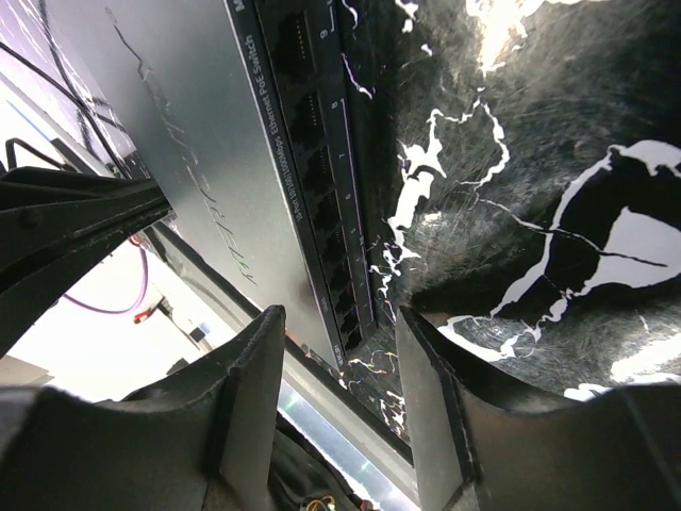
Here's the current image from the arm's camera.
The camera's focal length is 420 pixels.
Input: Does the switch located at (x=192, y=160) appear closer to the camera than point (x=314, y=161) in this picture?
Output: Nope
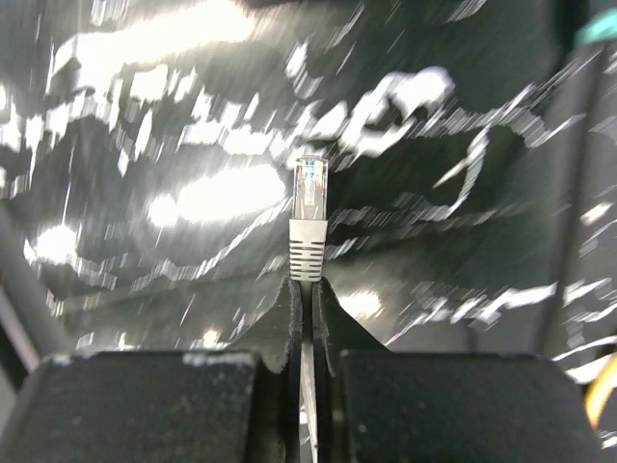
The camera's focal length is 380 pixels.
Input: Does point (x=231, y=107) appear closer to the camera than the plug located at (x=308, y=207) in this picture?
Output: Nope
